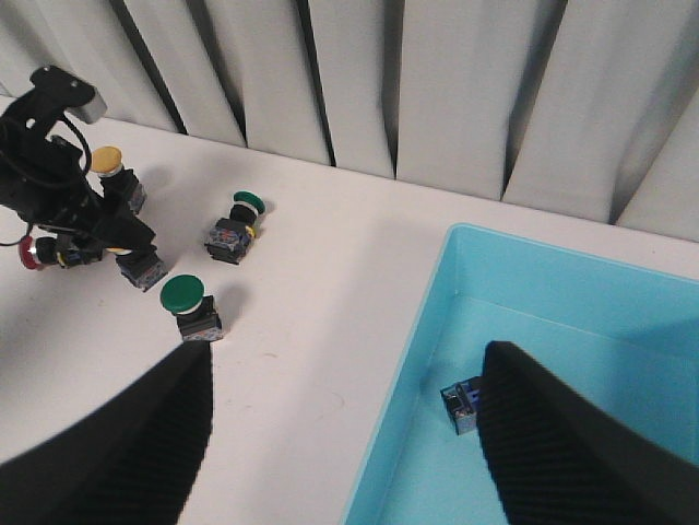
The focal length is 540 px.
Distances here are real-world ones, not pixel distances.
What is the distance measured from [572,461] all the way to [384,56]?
0.485 metres

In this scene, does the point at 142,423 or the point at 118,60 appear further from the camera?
the point at 118,60

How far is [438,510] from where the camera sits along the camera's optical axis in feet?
1.395

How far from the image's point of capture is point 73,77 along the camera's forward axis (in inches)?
16.57

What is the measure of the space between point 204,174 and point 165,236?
0.337 ft

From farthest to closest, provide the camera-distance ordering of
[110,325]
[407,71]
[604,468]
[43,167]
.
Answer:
[110,325]
[407,71]
[43,167]
[604,468]

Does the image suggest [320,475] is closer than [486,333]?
Yes

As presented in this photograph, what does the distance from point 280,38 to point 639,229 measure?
423mm

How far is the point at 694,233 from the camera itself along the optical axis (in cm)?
55.6

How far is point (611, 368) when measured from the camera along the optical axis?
48.1cm

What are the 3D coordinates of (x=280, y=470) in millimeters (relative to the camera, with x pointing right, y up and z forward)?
(-56, -187, 459)

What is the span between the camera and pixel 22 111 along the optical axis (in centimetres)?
40.9

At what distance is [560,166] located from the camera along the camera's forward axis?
0.537 metres

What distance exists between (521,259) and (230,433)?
0.298 meters

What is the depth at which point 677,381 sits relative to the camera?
1.536 ft

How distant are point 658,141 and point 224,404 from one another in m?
0.469

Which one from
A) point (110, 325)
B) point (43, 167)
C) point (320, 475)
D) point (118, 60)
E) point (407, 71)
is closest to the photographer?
point (43, 167)

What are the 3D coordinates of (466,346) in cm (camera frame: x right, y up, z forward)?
(11.3, -9.0, 50.6)

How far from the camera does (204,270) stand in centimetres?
59.0

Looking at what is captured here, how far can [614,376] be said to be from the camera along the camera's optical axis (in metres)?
0.476

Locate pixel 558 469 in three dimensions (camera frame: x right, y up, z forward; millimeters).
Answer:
(31, -32, 80)

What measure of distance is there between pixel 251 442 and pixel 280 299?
0.480ft

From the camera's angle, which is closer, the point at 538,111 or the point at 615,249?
the point at 538,111
